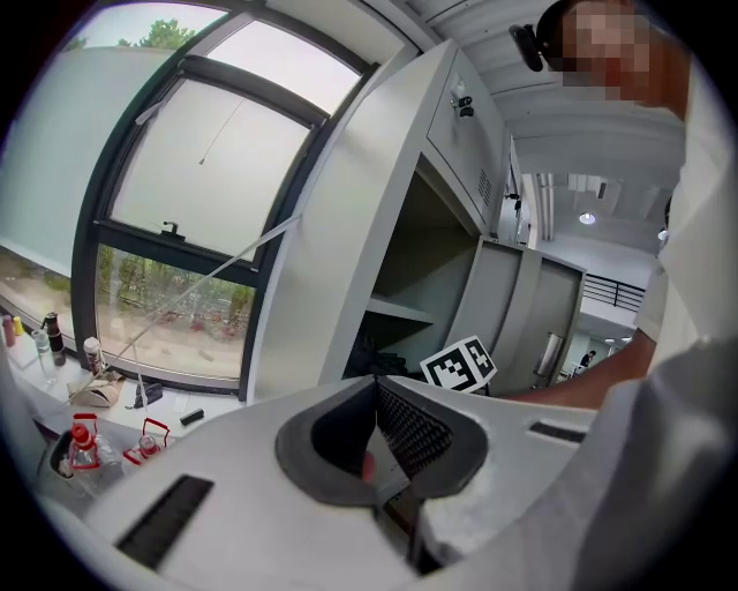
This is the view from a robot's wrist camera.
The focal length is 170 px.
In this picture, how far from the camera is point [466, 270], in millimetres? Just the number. 370
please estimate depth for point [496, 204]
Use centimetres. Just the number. 35.9
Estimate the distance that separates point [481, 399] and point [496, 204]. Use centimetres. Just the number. 48.4
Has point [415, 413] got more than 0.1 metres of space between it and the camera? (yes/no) no
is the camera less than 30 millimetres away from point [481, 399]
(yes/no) no
